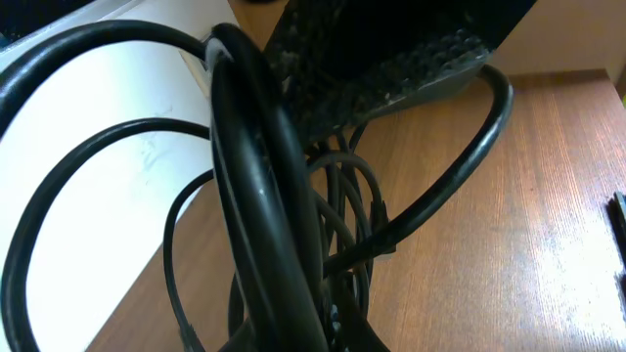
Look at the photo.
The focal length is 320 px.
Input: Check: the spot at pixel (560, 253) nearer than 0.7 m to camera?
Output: Yes.
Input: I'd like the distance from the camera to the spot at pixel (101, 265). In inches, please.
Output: 21.3 in.
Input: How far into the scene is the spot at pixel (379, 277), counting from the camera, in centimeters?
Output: 46.5 cm.
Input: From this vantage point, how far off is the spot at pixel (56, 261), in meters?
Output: 0.482 m.
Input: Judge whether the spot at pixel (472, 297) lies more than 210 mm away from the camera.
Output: Yes.
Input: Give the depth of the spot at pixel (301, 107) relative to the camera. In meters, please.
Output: 0.080 m.
